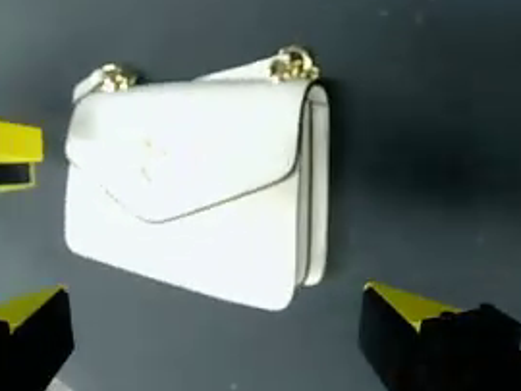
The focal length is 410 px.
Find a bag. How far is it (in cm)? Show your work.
Location: (195, 187)
Endpoints: (194, 291), (200, 79)
Span in the image = sqrt((200 - 194)^2 + (291 - 79)^2) = 212 px
Physical span: about 13.8 cm
Distance = focal length * physical span / span in the image = 410 * 13.8 / 212 = 26.7 cm
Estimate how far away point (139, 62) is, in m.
0.351
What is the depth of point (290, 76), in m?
0.253
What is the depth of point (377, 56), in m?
0.237
